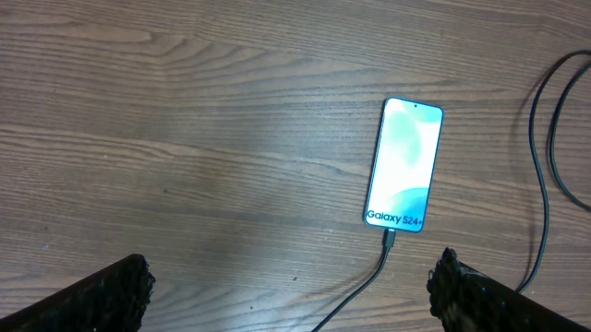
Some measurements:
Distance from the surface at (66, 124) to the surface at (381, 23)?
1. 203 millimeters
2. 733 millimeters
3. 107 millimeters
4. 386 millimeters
4.
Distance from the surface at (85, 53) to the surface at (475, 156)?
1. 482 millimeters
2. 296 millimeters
1.
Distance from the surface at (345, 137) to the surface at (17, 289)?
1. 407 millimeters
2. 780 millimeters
1.
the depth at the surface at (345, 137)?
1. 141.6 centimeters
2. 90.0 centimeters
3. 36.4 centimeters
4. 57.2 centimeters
3.
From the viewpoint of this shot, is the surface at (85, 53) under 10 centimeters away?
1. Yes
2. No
2.
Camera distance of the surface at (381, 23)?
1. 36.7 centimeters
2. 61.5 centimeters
1.
